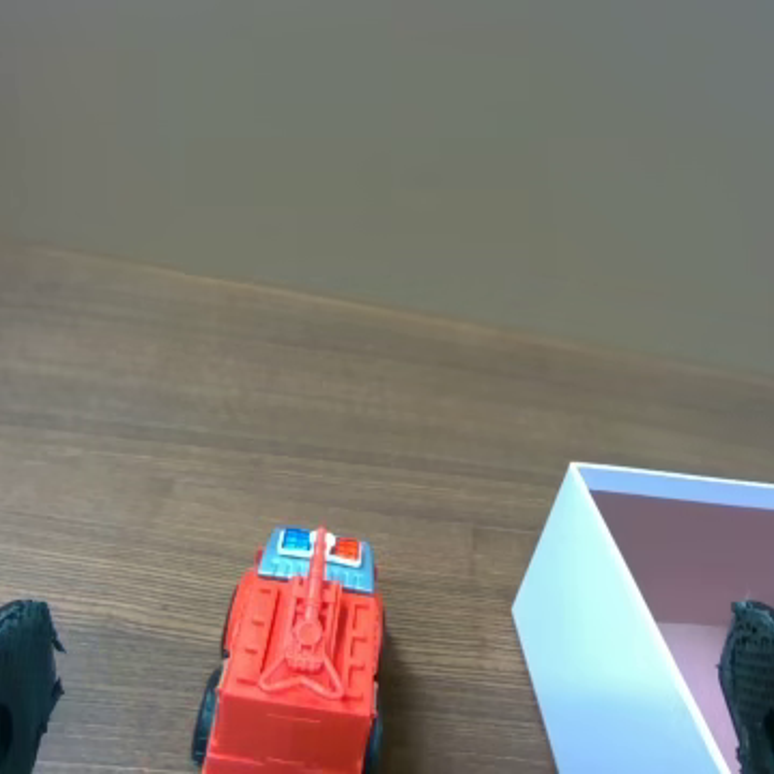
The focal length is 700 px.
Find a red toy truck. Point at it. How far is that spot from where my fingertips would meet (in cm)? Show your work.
Where the fingertips would meet: at (384, 636), depth ≈ 9.5 cm
Red toy truck: at (289, 719), depth ≈ 20.1 cm
Ahead = object depth - fingertip depth = 20.1 - 9.5 = 10.6 cm
Right of the fingertips ≈ -2.9 cm
Down from the fingertips ≈ 6.2 cm
Distance = √(ahead² + right² + down²) = √(10.6² + (-2.9)² + 6.2²) = 12.6 cm
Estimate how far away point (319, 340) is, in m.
0.543
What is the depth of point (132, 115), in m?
0.541
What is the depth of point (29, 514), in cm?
33.2
